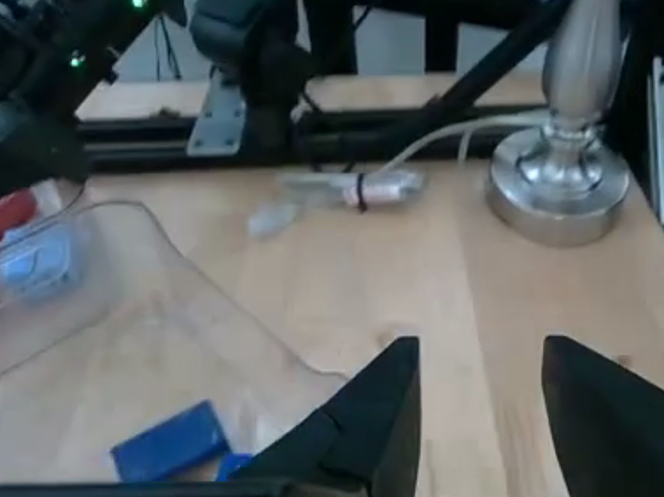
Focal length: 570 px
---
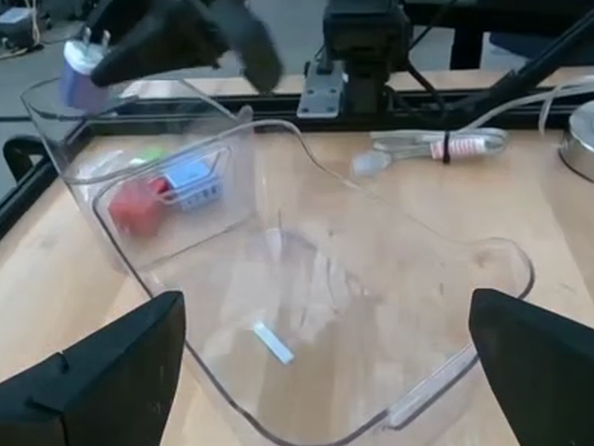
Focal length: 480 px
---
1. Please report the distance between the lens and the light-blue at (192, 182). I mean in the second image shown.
0.435 metres
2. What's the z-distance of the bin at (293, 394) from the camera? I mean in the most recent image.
0.321 metres
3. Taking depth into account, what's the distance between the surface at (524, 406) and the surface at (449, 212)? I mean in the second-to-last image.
0.205 metres
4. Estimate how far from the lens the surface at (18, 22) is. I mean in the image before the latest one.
0.370 metres
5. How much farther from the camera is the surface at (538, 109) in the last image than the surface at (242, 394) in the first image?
0.135 metres
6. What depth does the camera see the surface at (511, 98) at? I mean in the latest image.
0.538 metres
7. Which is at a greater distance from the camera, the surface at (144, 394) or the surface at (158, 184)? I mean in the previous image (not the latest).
The surface at (158, 184)
